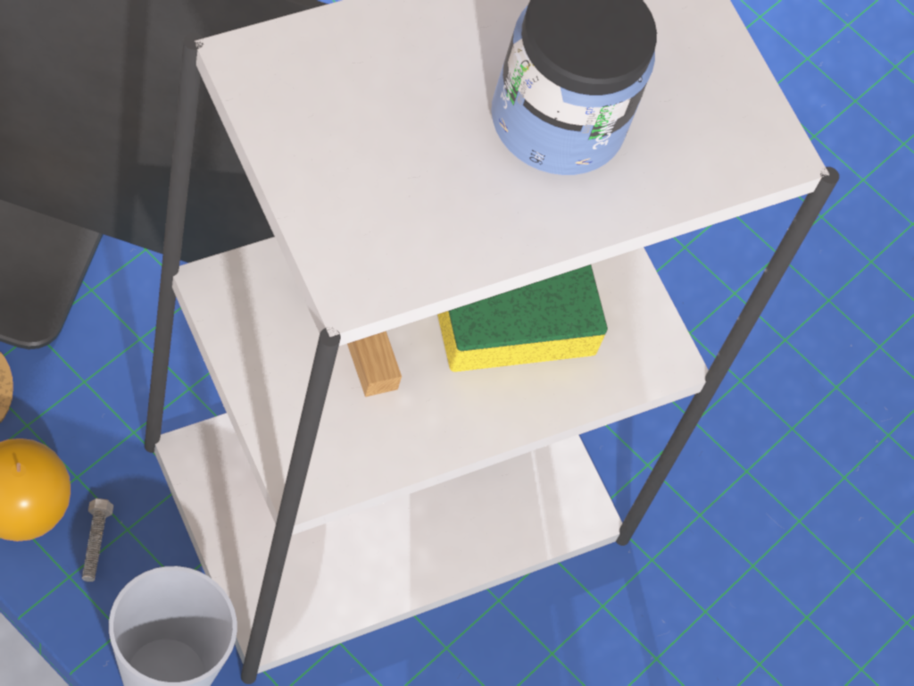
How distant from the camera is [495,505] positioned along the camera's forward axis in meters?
1.81

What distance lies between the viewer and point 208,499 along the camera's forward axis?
177.8 cm

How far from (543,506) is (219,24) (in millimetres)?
498

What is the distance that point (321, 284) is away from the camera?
4.162ft

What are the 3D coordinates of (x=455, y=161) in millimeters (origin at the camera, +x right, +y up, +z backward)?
(-1, 102, -1319)

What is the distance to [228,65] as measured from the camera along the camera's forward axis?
1324 millimetres

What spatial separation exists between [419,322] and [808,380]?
0.48 meters

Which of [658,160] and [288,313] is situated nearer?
[658,160]

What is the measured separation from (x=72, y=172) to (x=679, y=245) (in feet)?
1.73

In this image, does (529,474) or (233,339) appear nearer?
(233,339)

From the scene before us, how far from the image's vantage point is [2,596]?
173.3cm

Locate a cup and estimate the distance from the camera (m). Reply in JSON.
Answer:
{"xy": [171, 629], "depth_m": 1.721}

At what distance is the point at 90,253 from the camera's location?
186.5 cm

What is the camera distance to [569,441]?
6.067 ft

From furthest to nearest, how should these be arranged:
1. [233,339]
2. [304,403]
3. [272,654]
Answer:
[272,654] > [233,339] > [304,403]

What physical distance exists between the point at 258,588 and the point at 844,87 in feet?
2.35

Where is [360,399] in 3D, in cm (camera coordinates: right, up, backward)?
(-6.4, -3.7, -153.9)

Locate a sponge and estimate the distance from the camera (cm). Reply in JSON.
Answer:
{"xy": [527, 324], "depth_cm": 154.2}

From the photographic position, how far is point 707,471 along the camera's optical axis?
1.87 m
